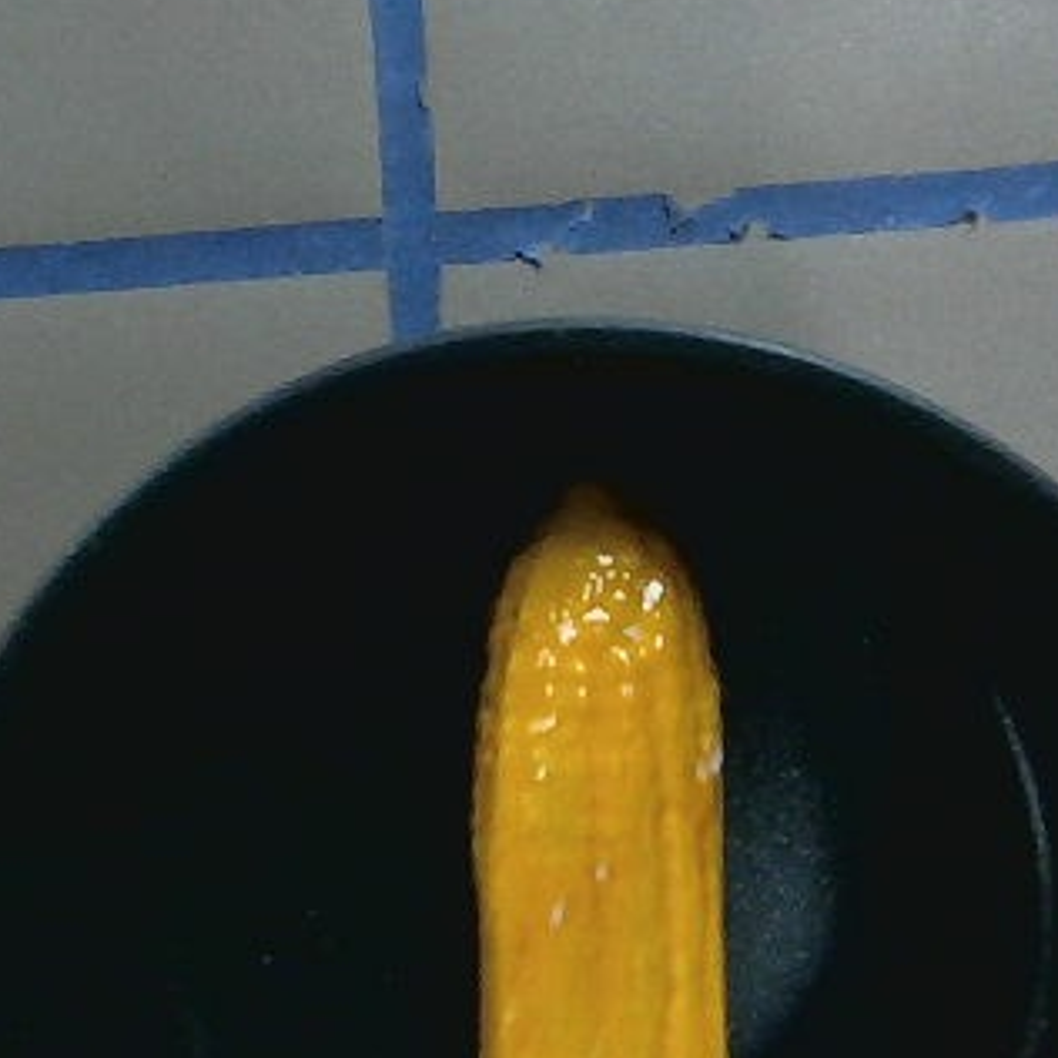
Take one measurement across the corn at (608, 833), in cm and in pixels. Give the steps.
True size: about 3.7 cm
Edges: (473, 833), (724, 833)
Size in the image = 724 - 473 = 251 px
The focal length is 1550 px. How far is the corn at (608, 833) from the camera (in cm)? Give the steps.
Distance from the camera = focal length * true size / size in the image = 1550 * 3.7 / 251 = 22.8 cm
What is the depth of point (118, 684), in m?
0.25
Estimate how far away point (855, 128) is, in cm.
27.9
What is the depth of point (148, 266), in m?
0.29
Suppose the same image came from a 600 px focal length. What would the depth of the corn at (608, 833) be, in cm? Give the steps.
Distance from the camera = focal length * true size / size in the image = 600 * 3.7 / 251 = 8.8 cm
